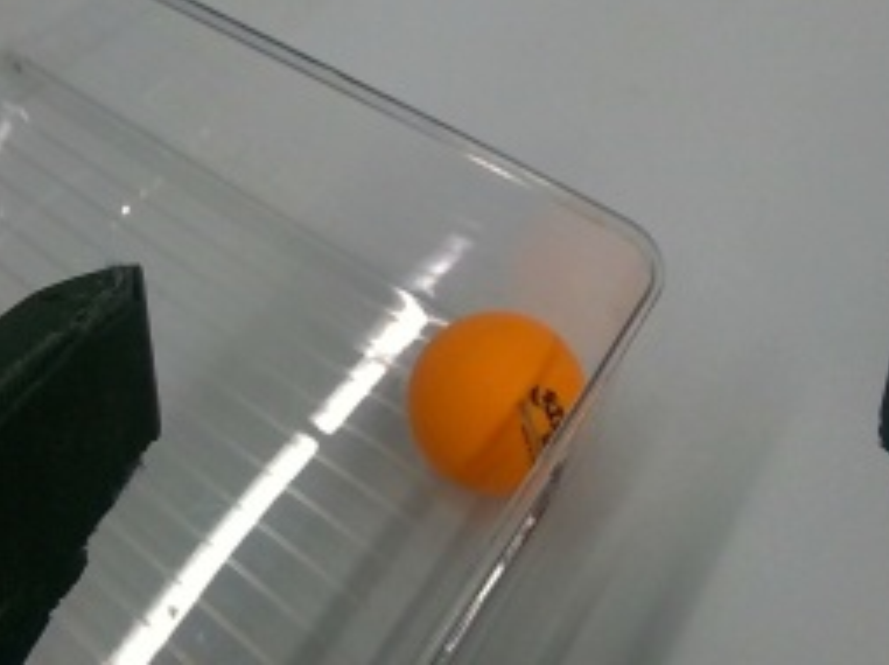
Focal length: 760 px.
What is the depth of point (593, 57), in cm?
26.9
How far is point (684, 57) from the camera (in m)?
0.27
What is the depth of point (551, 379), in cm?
17.0
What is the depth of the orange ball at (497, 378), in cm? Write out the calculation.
Real size ≈ 4.0 cm
Endpoints: (438, 467), (535, 321)
Size in the image = sqrt((535 - 438)^2 + (467 - 321)^2) = 175 px
Depth = focal length * real size / size in the image = 760 * 4.0 / 175 = 17.4 cm
